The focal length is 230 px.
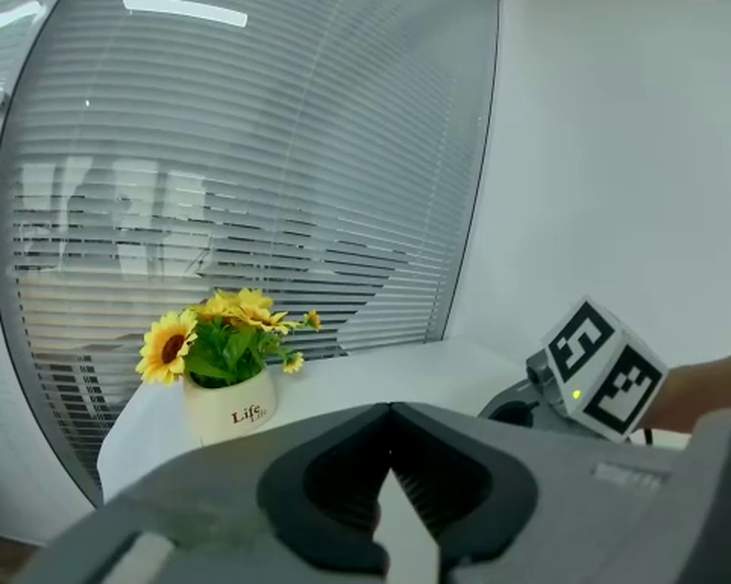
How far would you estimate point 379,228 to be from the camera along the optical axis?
50.1cm

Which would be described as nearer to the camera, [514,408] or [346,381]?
[514,408]

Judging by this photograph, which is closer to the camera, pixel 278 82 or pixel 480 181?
pixel 278 82

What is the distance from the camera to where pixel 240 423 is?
0.248 meters

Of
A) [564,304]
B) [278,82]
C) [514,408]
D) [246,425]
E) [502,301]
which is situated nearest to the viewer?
[514,408]

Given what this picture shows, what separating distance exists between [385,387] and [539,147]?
70.9 centimetres

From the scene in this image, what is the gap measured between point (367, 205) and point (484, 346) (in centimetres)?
52.8

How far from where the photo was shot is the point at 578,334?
0.132m

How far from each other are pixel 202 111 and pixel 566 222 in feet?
2.586

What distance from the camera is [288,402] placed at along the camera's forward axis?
339mm

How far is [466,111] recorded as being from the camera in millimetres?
510

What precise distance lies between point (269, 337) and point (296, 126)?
36.4 centimetres

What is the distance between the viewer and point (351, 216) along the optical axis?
0.459 m

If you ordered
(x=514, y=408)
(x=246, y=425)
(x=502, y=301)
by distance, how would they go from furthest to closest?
(x=502, y=301), (x=246, y=425), (x=514, y=408)

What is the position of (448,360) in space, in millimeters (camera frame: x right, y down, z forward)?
(211, 177, 555)

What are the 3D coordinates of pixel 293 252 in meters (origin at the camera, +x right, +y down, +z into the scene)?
(-0.138, -0.075, 0.424)

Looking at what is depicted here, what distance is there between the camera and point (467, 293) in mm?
668

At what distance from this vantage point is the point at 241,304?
0.299 meters

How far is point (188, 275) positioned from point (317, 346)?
0.294 metres

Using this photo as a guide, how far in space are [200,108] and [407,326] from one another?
664 mm

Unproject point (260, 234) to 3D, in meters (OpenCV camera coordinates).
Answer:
(-0.189, -0.101, 0.383)

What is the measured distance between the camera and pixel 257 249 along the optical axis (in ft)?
1.272

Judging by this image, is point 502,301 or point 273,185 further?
point 502,301
